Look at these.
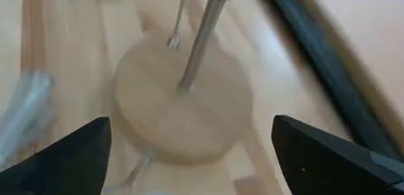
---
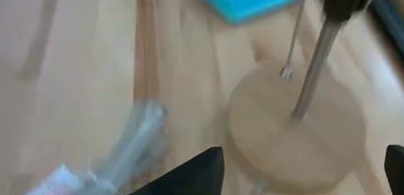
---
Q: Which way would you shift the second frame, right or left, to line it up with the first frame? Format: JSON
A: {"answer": "left"}
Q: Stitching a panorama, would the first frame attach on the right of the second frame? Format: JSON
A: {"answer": "yes"}
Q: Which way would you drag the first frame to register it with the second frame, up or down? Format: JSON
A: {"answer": "down"}
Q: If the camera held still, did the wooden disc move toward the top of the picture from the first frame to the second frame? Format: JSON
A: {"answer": "no"}
